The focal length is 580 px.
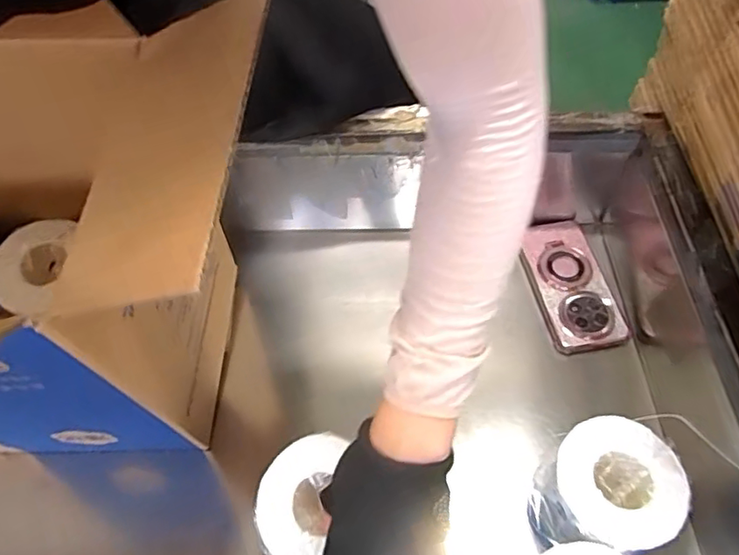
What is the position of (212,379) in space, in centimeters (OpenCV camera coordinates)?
(-15.3, 9.9, 56.2)

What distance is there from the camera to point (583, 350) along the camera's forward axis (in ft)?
2.03

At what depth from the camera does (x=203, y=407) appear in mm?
539

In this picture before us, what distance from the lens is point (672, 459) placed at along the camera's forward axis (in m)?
0.45

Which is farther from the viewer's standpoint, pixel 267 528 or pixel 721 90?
pixel 721 90

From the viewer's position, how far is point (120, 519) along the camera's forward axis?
0.72 meters

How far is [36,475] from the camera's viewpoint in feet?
1.98

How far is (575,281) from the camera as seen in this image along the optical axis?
2.125 ft

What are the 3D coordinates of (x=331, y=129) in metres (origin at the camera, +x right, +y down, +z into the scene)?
(-0.038, -0.148, 0.578)

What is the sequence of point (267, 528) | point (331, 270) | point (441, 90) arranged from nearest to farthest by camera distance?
point (441, 90)
point (267, 528)
point (331, 270)

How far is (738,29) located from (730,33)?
0.01m

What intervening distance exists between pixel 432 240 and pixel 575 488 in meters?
0.24

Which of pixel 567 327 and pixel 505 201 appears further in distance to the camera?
pixel 567 327

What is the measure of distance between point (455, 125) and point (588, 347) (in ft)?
1.32

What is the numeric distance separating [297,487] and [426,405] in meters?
0.14

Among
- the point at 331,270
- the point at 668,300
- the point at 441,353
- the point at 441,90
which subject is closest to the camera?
the point at 441,90

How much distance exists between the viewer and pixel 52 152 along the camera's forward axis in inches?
21.62

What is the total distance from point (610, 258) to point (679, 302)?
0.15 m

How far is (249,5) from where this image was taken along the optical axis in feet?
1.05

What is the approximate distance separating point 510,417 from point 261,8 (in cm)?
43.6

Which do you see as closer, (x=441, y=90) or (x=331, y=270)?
(x=441, y=90)

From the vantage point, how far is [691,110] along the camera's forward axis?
58.6 cm

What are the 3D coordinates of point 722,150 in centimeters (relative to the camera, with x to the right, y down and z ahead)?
(29.0, -10.4, 47.2)
